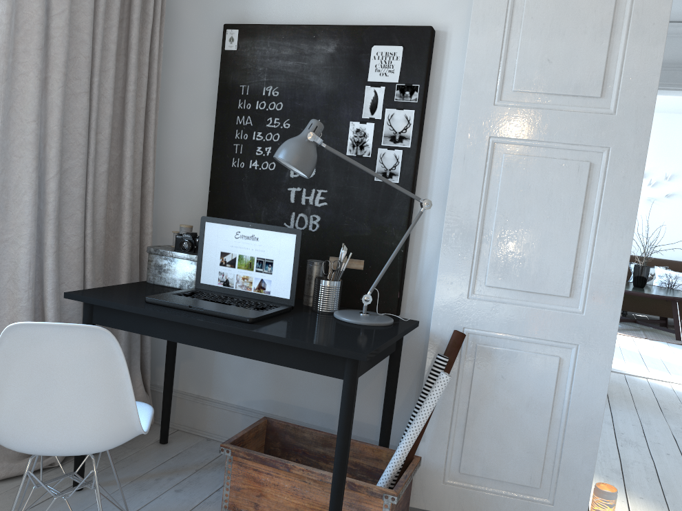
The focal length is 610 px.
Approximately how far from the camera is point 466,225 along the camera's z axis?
228 centimetres

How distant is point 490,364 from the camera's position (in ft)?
7.55

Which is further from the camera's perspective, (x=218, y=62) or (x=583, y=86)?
(x=218, y=62)

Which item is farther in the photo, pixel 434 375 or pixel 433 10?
pixel 433 10

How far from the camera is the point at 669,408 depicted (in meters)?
4.23

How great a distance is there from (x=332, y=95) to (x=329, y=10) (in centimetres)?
37

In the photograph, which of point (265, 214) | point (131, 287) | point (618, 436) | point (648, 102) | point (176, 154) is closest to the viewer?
point (648, 102)

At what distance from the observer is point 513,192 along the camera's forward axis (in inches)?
88.2

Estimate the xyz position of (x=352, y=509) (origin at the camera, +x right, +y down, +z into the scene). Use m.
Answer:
(0.04, 0.85, 2.03)

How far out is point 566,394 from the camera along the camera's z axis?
7.40 ft

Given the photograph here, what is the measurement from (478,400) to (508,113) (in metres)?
1.08

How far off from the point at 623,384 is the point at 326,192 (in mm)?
3374

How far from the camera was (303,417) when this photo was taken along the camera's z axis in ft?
9.03

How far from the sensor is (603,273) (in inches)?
86.4

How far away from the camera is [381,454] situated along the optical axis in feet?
7.55

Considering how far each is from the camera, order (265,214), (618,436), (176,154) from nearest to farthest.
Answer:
(265,214) → (176,154) → (618,436)

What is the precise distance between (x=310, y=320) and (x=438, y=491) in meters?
0.87

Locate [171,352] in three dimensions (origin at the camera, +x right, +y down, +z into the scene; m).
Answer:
(-0.76, 0.43, 2.73)

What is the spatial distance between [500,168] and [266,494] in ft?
4.75

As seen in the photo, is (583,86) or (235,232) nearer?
(583,86)

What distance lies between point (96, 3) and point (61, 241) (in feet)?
3.13

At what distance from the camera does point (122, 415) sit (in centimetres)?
168

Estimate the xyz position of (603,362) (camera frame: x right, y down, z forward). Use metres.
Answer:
(0.96, 0.39, 2.22)
